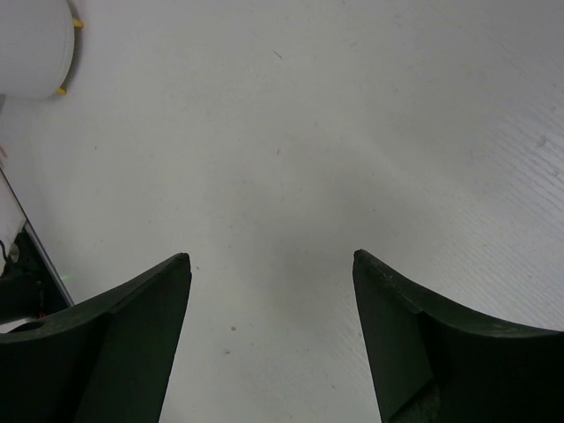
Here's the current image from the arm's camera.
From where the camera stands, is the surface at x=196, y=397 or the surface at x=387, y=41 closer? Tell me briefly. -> The surface at x=387, y=41 is in front.
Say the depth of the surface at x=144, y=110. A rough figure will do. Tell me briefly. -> It's about 381 mm away.
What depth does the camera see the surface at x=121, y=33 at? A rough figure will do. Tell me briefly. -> The surface at x=121, y=33 sits about 394 mm away.
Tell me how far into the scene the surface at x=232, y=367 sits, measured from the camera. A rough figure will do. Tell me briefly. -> I'd say 337 mm.
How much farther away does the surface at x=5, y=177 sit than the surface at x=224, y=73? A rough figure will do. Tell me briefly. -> Looks like 238 mm.
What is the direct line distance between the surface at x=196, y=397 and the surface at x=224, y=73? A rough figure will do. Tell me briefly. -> The distance is about 328 mm.
